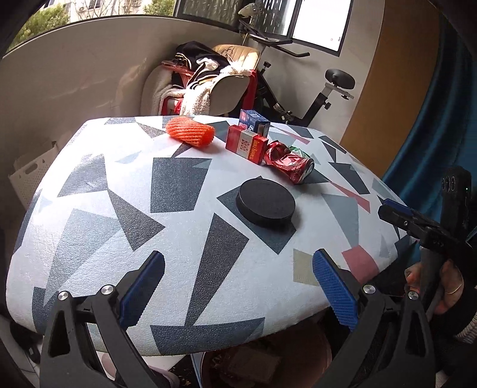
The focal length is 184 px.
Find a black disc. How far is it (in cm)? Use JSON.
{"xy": [266, 205], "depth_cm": 26.6}
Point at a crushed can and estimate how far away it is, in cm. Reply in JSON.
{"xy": [288, 163], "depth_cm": 34.1}
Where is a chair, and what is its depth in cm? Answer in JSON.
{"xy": [230, 86], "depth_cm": 83.5}
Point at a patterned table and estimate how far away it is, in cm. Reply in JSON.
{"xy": [89, 191], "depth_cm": 23.4}
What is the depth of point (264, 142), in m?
0.353
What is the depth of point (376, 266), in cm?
24.1
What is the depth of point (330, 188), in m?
0.378
